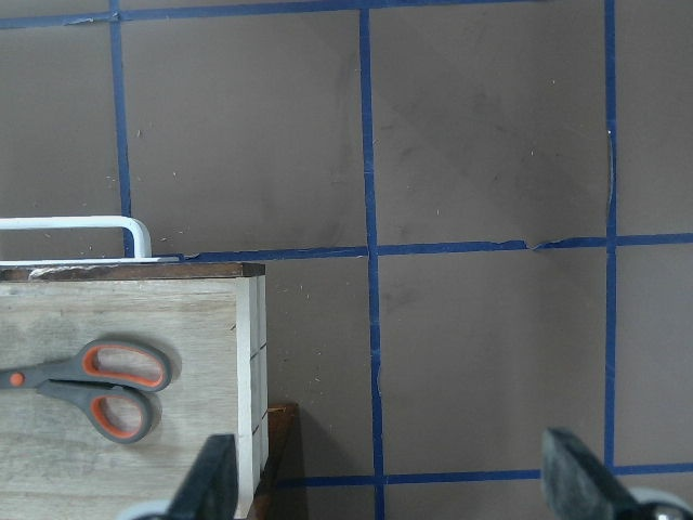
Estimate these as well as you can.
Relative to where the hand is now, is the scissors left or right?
I'd say left.
